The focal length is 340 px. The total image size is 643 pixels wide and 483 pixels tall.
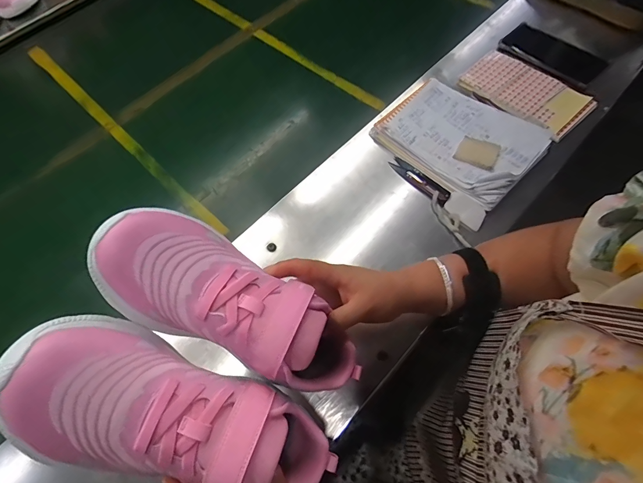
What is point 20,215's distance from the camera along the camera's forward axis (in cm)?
58.1

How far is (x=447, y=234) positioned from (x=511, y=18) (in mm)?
488

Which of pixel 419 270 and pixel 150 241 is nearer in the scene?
pixel 150 241

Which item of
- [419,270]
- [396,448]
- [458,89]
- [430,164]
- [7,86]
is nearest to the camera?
[419,270]

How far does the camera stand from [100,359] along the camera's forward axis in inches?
8.57

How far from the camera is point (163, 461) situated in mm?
221

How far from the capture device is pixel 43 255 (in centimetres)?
59.9

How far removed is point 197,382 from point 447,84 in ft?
1.89

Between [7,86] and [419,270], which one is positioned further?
[7,86]

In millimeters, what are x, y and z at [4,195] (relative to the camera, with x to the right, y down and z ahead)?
(-526, -77, 569)

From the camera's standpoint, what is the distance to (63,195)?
607 mm

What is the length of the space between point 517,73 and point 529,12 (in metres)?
0.22

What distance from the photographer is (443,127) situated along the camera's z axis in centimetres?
53.1

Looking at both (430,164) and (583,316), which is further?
(430,164)

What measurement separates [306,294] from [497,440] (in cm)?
17.0

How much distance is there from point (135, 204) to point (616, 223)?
1.984 ft

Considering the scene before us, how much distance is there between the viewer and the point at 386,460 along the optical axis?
434 mm

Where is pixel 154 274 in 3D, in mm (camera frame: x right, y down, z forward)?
(-118, 24, 242)

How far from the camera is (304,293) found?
0.28 meters

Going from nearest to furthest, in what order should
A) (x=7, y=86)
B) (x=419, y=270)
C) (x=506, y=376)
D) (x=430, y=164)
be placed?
(x=506, y=376)
(x=419, y=270)
(x=430, y=164)
(x=7, y=86)

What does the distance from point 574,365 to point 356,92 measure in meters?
0.54

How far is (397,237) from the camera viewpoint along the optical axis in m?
0.46

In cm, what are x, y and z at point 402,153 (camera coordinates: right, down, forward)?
(12.1, -13.2, 51.4)
